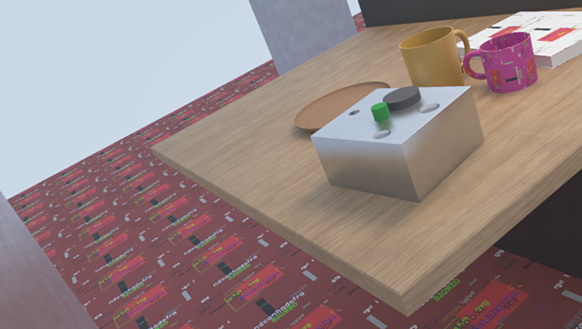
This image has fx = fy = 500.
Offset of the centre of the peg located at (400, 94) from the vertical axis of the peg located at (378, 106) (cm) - 4 centimeters
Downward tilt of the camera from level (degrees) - 23°
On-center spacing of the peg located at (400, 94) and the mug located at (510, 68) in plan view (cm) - 22 centimeters
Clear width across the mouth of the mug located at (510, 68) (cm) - 7 centimeters
